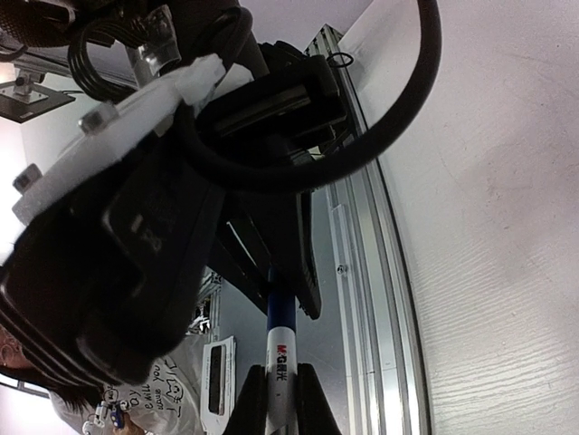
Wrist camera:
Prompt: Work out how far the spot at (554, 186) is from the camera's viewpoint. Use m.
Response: around 0.171 m

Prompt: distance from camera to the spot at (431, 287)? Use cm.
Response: around 25.6 cm

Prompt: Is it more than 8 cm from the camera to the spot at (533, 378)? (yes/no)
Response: yes

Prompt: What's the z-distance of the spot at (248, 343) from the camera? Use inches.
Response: around 20.9 in

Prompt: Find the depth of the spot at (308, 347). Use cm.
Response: around 37.3 cm

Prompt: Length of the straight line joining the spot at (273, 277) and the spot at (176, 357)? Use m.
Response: around 0.894 m

